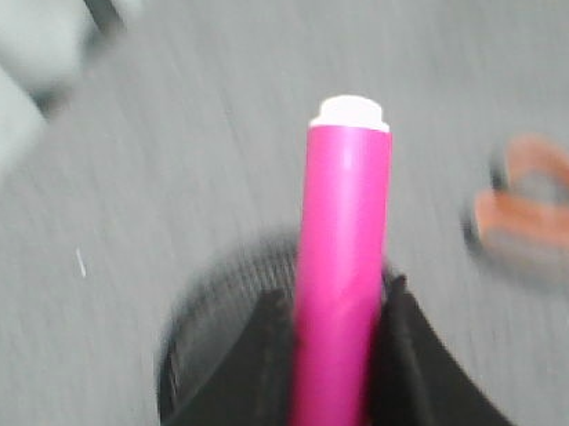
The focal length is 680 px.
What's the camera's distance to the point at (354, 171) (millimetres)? About 110 millimetres
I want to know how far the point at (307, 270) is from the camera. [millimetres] About 110 millimetres
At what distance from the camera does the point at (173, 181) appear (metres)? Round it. About 0.42 metres
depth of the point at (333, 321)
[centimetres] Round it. About 11 centimetres
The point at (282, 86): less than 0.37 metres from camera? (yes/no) No
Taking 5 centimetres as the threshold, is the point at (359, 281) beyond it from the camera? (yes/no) Yes
